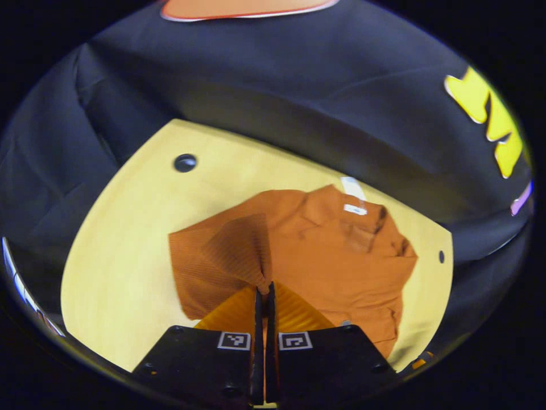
> distance camera the rust-orange ribbed knit garment at (x=338, y=250)
[A] 9.4 inches
[B] 14.4 inches
[B] 14.4 inches
> Work out how far the spot at pixel (x=283, y=226) is from the camera's viewpoint.
[A] 14.2 inches
[B] 24.1 inches
[A] 14.2 inches
> What's the camera's distance to the spot at pixel (x=360, y=250)?
[A] 27.6 inches
[B] 7.6 inches
[C] 14.5 inches
[C] 14.5 inches
> Could you work out the distance between the spot at pixel (x=384, y=265) and the rust-orange ribbed knit garment at (x=338, y=250)?
[A] 5.2 inches
[B] 11.1 inches
[A] 5.2 inches
> Please tell me the depth of the spot at pixel (x=313, y=205) as seen from the camera.
[A] 28.2 inches
[B] 8.3 inches
[C] 15.3 inches
[C] 15.3 inches
